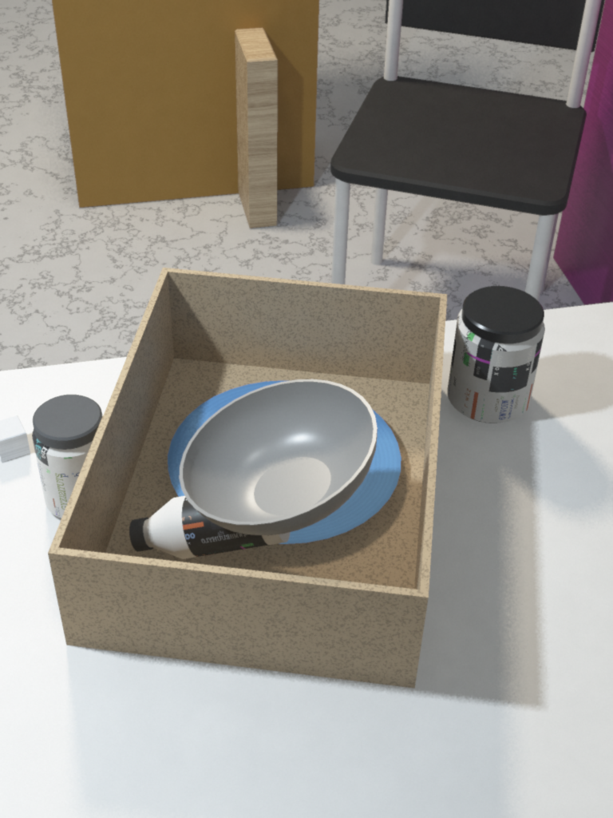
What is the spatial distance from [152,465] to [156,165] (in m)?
1.759

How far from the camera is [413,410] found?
3.881ft

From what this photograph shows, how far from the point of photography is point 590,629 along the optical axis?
0.976 metres

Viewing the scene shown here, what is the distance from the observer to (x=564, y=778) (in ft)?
2.845

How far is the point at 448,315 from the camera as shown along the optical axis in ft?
8.086

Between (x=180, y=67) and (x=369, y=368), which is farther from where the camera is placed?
(x=180, y=67)

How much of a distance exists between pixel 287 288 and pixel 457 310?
1.375 metres

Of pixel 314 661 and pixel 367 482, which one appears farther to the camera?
pixel 367 482

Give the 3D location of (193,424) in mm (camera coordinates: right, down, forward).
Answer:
(-116, 16, 1140)

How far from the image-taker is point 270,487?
0.968 metres

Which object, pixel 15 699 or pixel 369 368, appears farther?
pixel 369 368

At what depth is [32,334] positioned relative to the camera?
2383 mm

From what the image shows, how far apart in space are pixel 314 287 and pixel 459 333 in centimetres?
15.8

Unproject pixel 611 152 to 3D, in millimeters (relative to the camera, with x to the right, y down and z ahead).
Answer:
(629, -530, 2284)

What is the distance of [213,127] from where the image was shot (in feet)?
8.841

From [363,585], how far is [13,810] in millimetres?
315

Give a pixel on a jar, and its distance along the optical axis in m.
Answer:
(496, 354), 1.107 m

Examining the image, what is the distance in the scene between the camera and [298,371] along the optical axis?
48.33 inches
